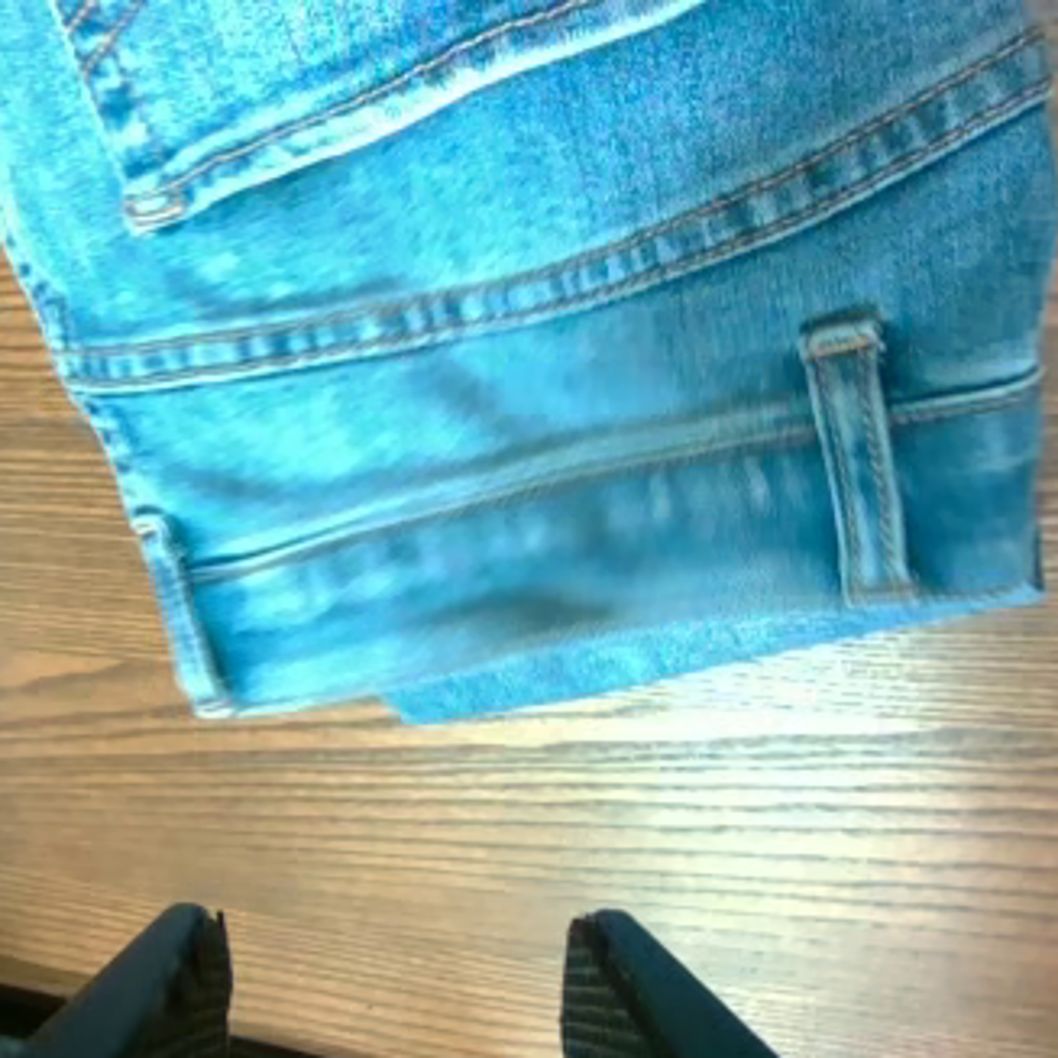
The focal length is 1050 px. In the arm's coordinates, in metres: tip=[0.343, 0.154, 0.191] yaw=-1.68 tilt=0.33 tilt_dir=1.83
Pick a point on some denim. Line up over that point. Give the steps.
Denim: at (535, 286)
Spot straight below the gripper: (640, 328)
Error right in the picture ≈ -0.026 m
Error up in the picture ≈ 0.008 m
Picture right, in the arm's axes = (cos(yaw), sin(yaw)) = (cos(-1.68), sin(-1.68)) = (-0.109, -0.994)
Picture up, in the arm's axes = (-sin(yaw), cos(yaw)) = (0.994, -0.109)
Move = error right · picture right + error up · picture up = -0.026 · (-0.109, -0.994) + 0.008 · (0.994, -0.109) = (0.011, 0.025) m
New position = tip + move = (0.343, 0.154) + (0.011, 0.025) = (0.354, 0.179) m
Length of the move = √(0.011² + 0.025²) = 0.027 m
Lined up already (within 0.02 m)? 0.027 ≥ 0.02, so no
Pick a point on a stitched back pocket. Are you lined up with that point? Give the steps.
Stitched back pocket: at (247, 85)
Spot straight below the gripper: (640, 328)
Error right in the picture ≈ -0.095 m
Error up in the picture ≈ 0.050 m
Picture right, in the arm's axes = (cos(yaw), sin(yaw)) = (cos(-1.68), sin(-1.68)) = (-0.109, -0.994)
Picture up, in the arm's axes = (-sin(yaw), cos(yaw)) = (0.994, -0.109)
Move = error right · picture right + error up · picture up = -0.095 · (-0.109, -0.994) + 0.050 · (0.994, -0.109) = (0.060, 0.089) m
New position = tip + move = (0.343, 0.154) + (0.060, 0.089) = (0.403, 0.243) m
Length of the move = √(0.060² + 0.089²) = 0.107 m
Lined up (within 0.02 m)? 0.107 ≥ 0.02, so no
